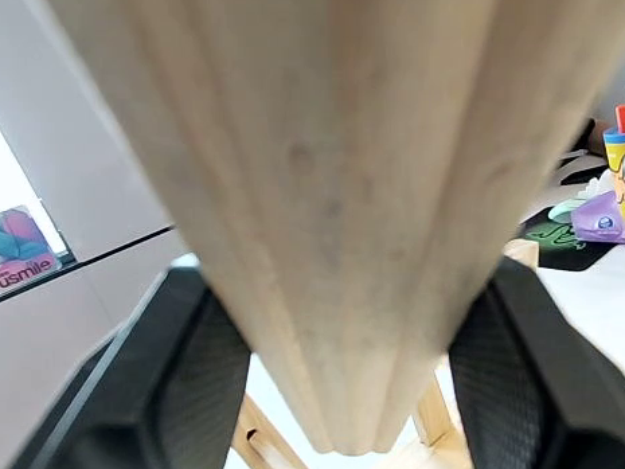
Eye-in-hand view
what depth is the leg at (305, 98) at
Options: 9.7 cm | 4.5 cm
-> 4.5 cm
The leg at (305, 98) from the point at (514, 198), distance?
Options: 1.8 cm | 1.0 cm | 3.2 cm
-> 3.2 cm
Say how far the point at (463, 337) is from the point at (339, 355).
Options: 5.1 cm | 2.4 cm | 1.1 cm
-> 2.4 cm
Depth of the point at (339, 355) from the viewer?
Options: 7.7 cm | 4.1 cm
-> 7.7 cm
